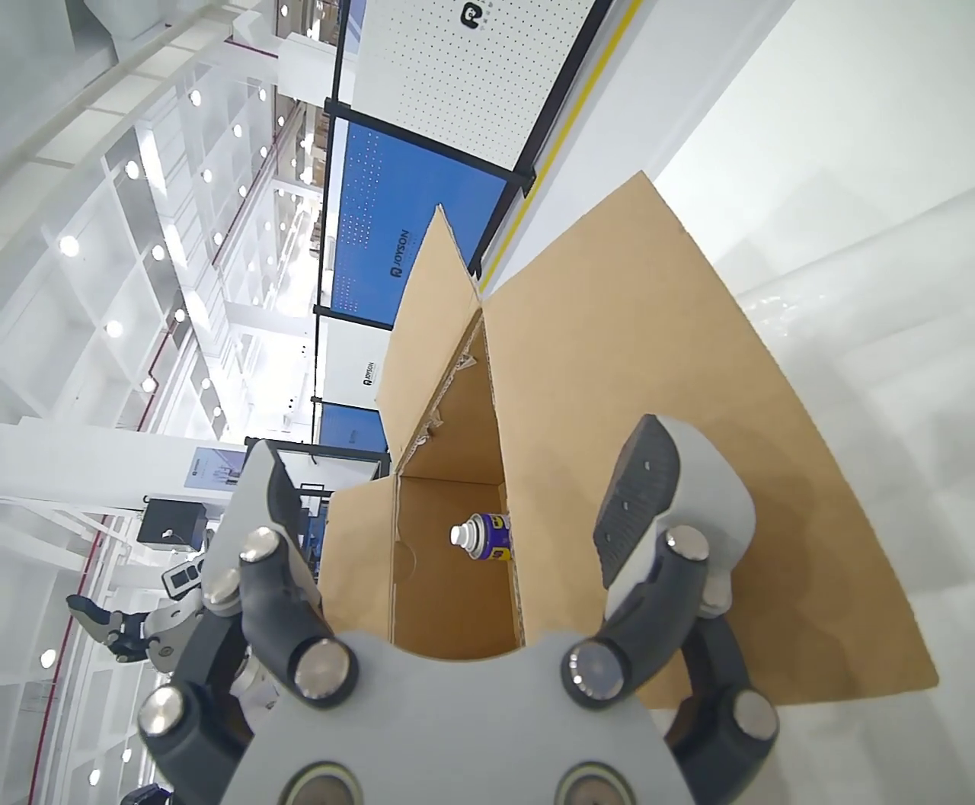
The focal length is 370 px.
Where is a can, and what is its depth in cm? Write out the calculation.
Location: (481, 533)
Edges: (481, 514), (481, 560)
Size in the image = 560 - 514 = 46 px
Real size: about 4.1 cm
Depth = focal length * real size / size in the image = 370 * 4.1 / 46 = 33.0 cm
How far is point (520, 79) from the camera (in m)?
1.64
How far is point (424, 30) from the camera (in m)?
1.46
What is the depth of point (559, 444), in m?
0.17
